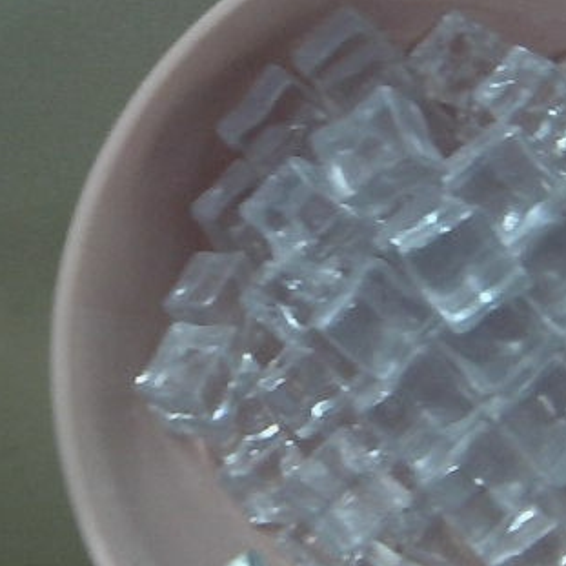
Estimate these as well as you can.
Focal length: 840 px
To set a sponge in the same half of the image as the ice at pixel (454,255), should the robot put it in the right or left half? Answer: right
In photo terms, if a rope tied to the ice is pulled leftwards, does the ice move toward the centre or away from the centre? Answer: toward the centre
